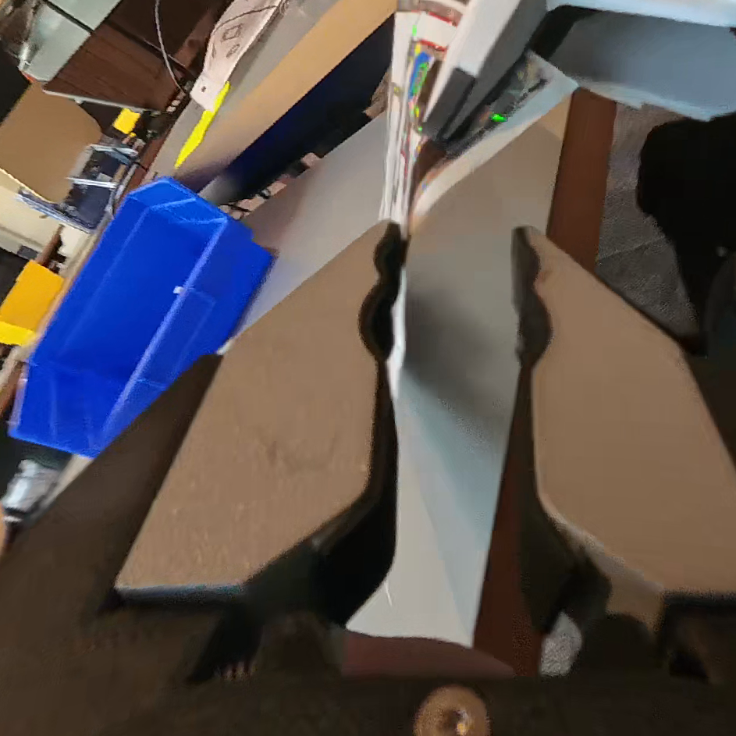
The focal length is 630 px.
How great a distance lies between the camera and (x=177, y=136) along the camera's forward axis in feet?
2.813

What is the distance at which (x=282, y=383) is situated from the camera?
3.64 inches

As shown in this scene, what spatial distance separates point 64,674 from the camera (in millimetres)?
66

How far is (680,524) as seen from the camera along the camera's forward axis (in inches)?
2.69

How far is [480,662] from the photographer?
13.1 centimetres

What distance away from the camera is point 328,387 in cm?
9.1

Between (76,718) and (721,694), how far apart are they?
5.5 centimetres

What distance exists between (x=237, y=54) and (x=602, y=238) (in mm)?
880

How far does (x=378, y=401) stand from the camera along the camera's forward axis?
0.089 metres

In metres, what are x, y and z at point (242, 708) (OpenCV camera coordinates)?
(-0.009, 0.027, 0.057)

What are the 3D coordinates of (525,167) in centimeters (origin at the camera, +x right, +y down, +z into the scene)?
(7.4, -9.5, 27.4)

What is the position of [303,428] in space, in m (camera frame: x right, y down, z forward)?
(-0.008, 0.007, 0.086)

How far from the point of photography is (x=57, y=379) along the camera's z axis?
0.683 m

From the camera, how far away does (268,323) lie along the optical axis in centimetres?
10.5
